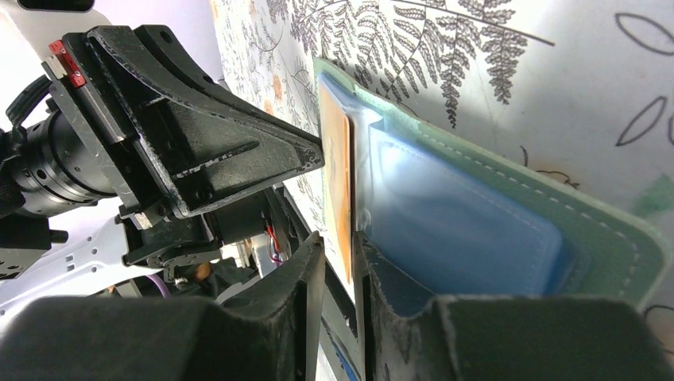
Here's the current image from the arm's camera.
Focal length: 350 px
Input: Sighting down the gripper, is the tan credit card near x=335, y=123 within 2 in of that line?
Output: Yes.
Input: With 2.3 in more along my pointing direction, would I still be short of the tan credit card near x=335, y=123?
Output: No.
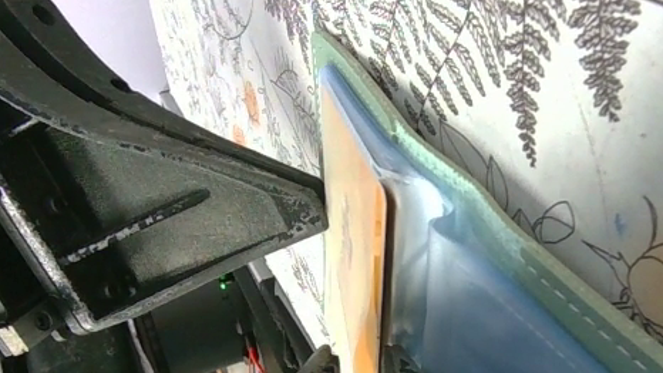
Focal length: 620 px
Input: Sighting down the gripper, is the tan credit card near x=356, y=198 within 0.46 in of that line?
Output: No.
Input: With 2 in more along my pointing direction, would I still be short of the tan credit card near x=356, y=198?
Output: No.
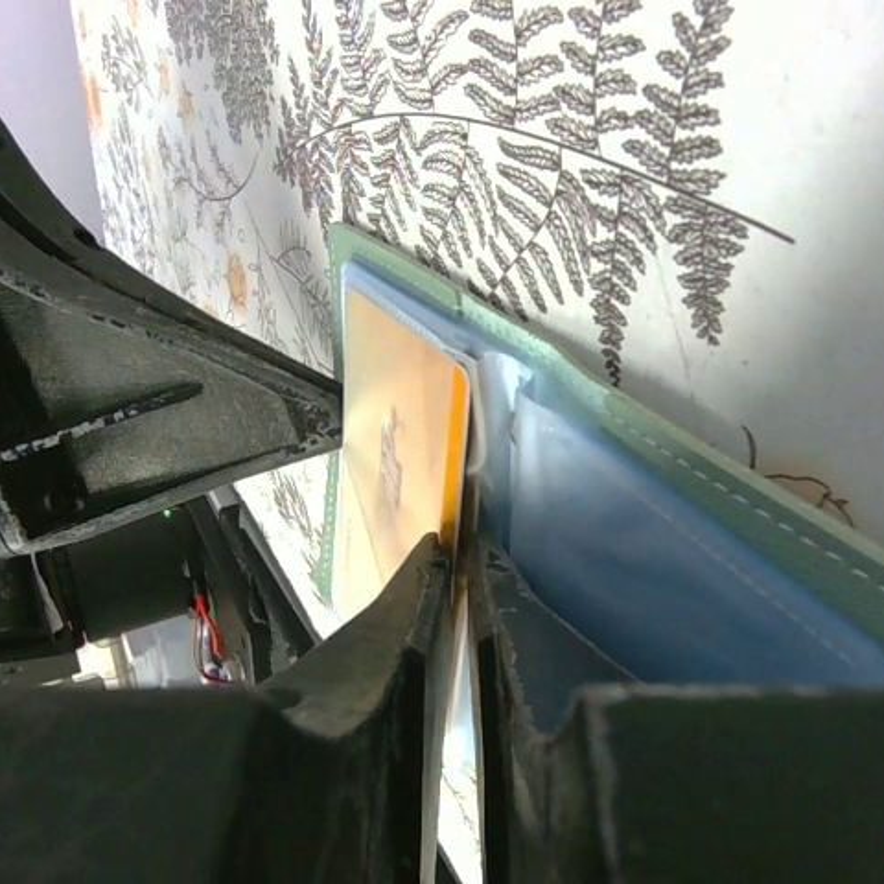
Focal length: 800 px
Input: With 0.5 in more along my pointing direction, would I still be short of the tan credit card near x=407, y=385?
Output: Yes.
